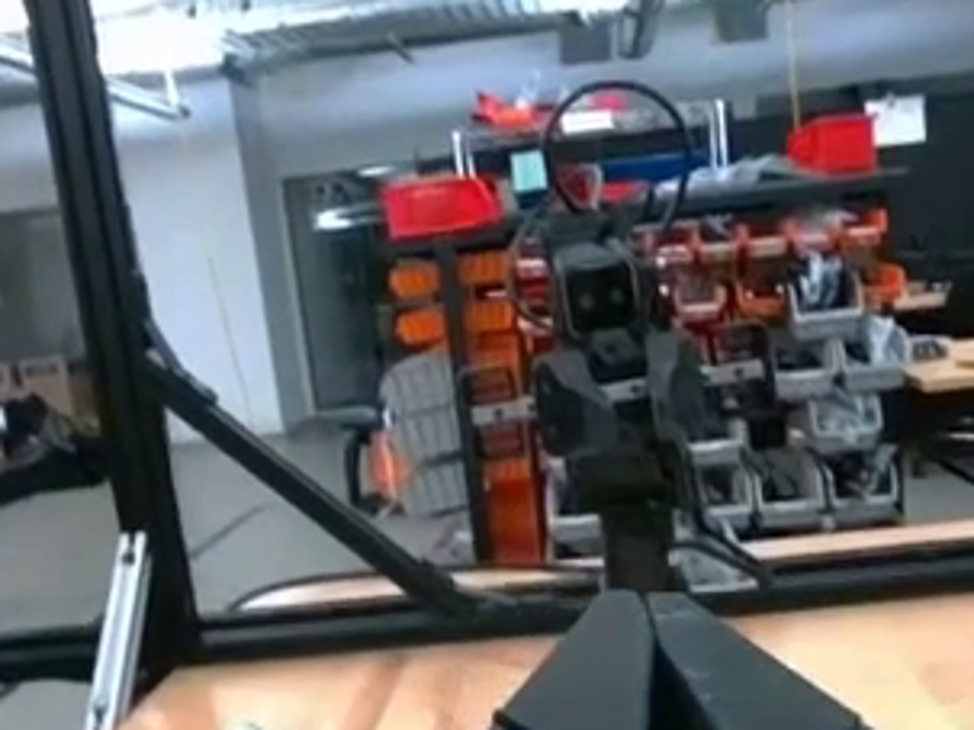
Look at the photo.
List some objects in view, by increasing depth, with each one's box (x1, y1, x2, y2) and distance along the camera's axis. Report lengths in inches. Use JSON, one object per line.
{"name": "red plastic bin", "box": [784, 113, 878, 177], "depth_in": 87.0}
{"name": "orange storage bin", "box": [865, 264, 910, 306], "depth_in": 89.1}
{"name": "red plastic bin", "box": [383, 177, 501, 241], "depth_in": 106.4}
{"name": "orange storage bin", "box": [460, 251, 514, 289], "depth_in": 108.0}
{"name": "orange storage bin", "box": [389, 260, 440, 302], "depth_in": 114.2}

